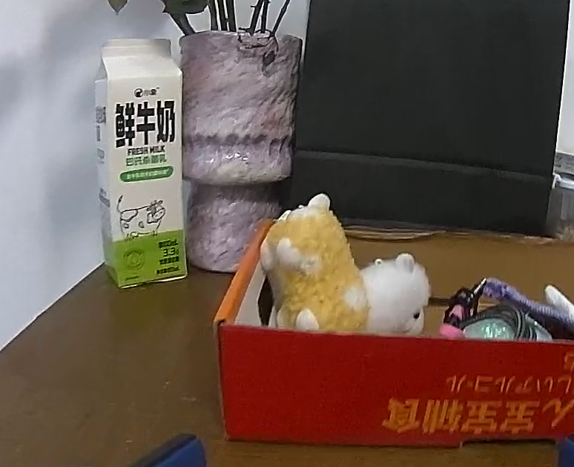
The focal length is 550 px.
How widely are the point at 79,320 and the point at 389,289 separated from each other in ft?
0.850

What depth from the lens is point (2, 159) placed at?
0.685 metres

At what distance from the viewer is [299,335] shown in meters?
0.263

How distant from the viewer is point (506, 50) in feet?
1.566

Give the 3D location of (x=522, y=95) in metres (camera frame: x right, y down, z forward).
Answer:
(0.218, -0.137, 0.484)

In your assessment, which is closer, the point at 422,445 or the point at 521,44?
the point at 422,445

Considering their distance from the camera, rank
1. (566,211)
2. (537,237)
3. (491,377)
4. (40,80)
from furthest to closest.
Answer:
(40,80) → (566,211) → (537,237) → (491,377)

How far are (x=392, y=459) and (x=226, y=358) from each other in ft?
0.338

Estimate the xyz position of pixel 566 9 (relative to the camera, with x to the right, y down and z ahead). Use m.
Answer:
(0.255, -0.224, 0.451)

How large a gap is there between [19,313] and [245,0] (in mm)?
522

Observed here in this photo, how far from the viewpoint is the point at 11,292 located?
0.731m

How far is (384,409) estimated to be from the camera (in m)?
0.272

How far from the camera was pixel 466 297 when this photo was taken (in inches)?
14.03

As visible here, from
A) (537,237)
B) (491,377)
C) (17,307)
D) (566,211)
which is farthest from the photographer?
(17,307)

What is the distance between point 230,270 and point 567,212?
0.348 meters

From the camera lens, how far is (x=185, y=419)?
311 millimetres

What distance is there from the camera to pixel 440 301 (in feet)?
1.597

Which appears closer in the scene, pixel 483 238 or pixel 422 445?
pixel 422 445

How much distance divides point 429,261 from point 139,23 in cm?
44.2

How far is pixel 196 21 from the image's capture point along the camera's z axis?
0.638 metres

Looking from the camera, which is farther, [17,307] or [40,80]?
[17,307]

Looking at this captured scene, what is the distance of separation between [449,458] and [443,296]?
23.1 cm

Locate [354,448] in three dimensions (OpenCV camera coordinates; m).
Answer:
(0.034, 0.116, 0.283)
